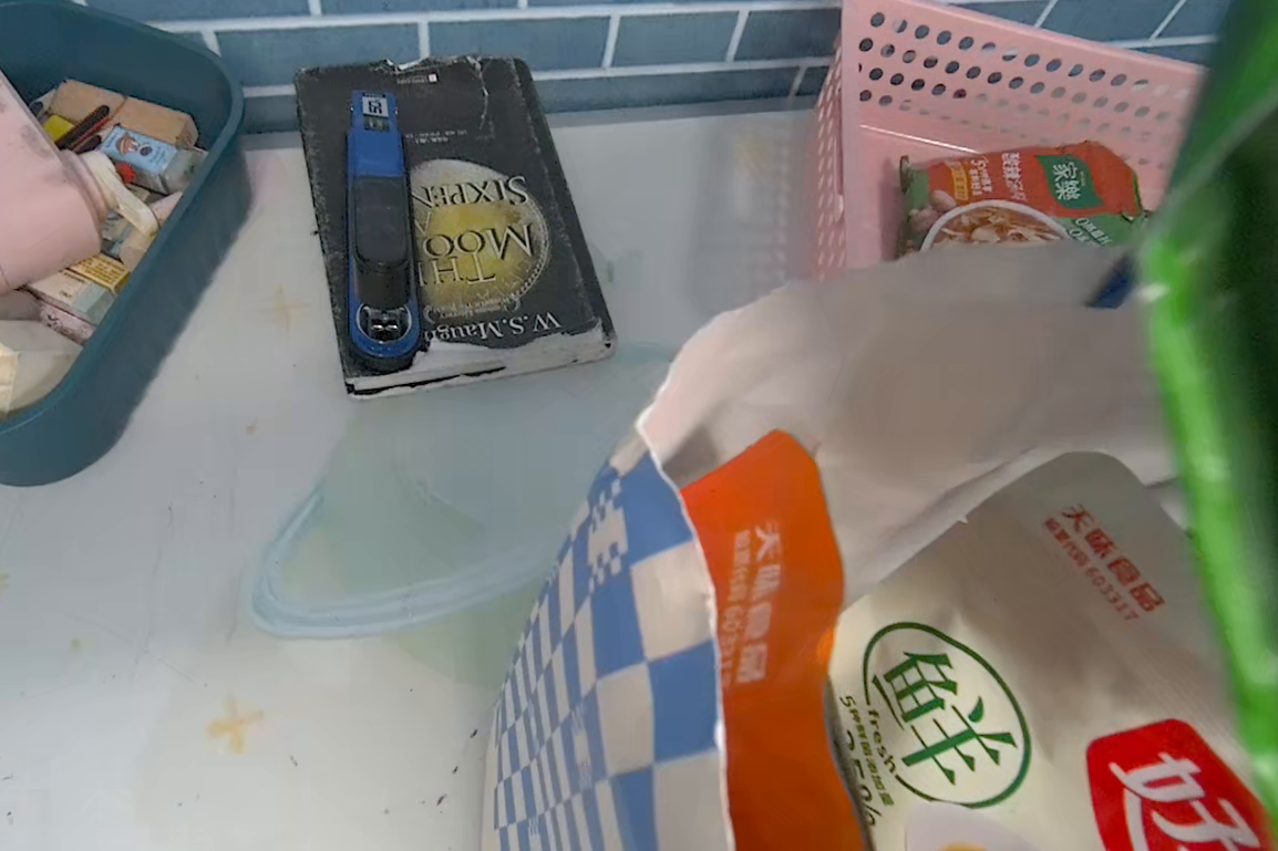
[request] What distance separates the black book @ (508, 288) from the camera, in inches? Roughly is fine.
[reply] about 16in
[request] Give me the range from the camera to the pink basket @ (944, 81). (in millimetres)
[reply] about 499mm
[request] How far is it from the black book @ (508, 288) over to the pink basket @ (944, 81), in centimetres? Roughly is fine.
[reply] about 33cm
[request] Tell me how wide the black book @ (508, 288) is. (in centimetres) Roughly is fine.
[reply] about 15cm
